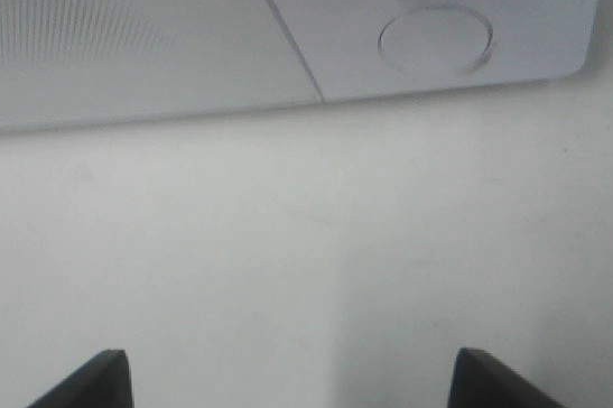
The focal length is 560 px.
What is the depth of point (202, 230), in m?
0.247
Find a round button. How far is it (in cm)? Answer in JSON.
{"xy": [435, 42], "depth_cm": 18.1}
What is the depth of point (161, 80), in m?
0.220
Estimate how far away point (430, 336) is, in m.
0.199
